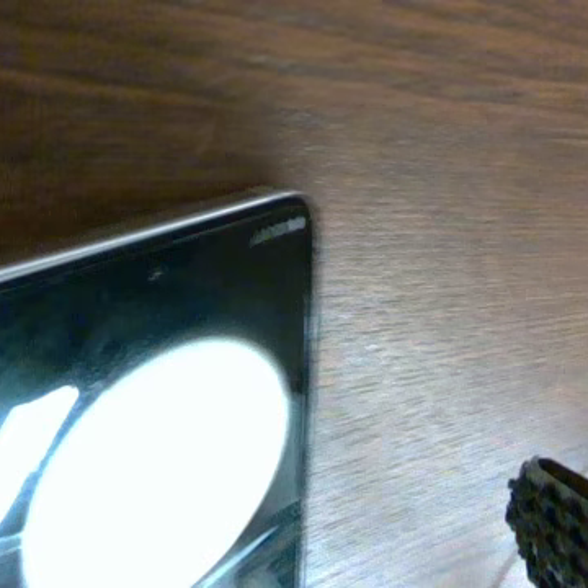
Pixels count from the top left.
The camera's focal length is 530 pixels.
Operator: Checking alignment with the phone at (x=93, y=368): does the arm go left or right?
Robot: left
